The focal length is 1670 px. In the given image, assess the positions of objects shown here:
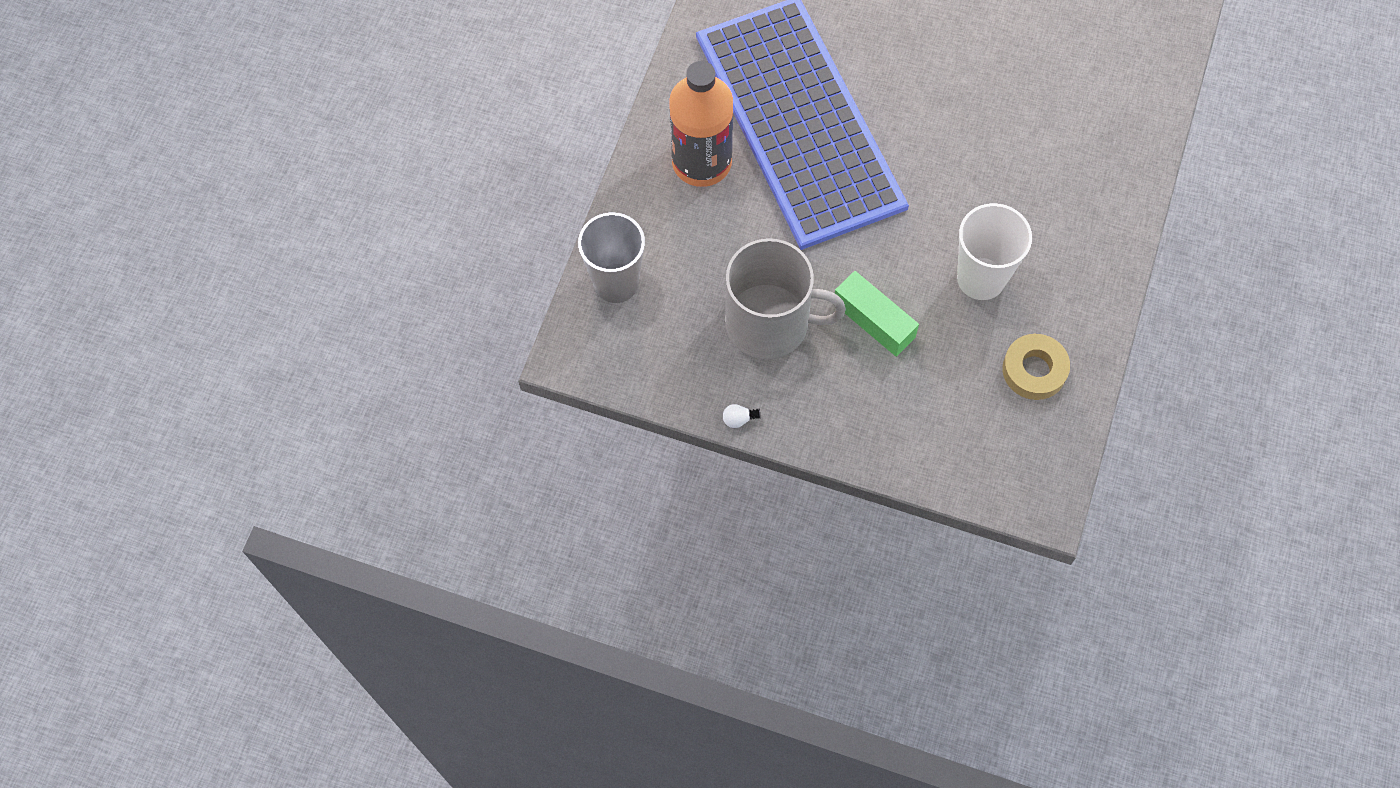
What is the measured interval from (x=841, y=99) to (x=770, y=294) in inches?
9.96

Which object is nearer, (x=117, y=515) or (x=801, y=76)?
(x=801, y=76)

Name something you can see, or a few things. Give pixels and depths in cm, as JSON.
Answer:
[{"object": "keyboard", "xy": [802, 123], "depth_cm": 188.0}, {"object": "cup", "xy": [613, 251], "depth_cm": 180.7}]

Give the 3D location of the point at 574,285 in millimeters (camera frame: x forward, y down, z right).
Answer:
(1824, -119, -137)

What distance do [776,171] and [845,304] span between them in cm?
18.0

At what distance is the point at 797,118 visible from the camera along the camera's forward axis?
1.88m

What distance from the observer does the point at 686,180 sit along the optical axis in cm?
186.6

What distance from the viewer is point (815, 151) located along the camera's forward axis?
1867 mm

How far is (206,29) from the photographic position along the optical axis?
2.68m

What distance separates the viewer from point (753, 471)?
7.831 feet

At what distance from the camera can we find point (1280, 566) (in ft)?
7.64

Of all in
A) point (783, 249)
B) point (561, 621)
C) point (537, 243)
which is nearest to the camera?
point (783, 249)

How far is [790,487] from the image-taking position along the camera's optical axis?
7.799 feet

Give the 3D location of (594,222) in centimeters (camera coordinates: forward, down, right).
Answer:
(174.9, -18.0, -11.0)

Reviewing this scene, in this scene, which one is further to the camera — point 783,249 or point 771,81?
point 771,81

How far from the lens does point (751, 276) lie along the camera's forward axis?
1.79 metres

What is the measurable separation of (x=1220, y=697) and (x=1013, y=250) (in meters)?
0.83

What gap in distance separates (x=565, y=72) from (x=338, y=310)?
0.53 m
